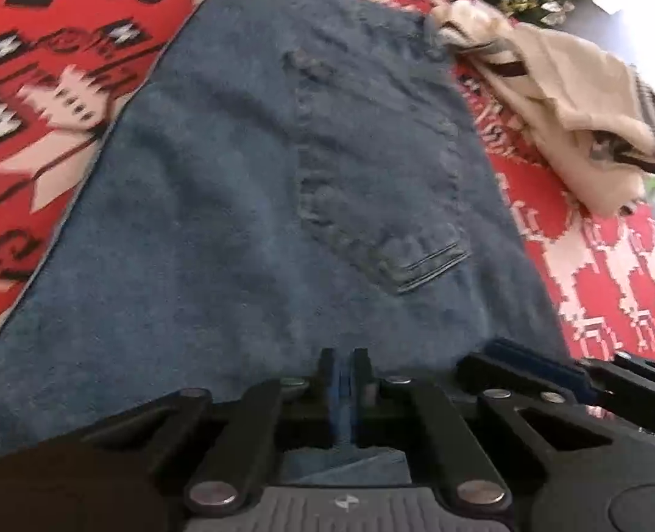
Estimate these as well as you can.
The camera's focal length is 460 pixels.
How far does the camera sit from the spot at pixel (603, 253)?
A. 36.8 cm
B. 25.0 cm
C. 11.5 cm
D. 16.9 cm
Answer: A
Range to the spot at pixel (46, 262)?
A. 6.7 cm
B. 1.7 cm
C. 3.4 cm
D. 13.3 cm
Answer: D
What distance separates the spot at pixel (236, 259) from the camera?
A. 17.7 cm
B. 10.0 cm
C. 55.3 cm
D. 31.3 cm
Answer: A
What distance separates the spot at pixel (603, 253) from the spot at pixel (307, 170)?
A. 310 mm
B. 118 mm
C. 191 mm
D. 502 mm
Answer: A
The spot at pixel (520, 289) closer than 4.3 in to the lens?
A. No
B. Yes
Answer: A
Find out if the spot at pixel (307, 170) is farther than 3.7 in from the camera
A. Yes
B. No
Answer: A
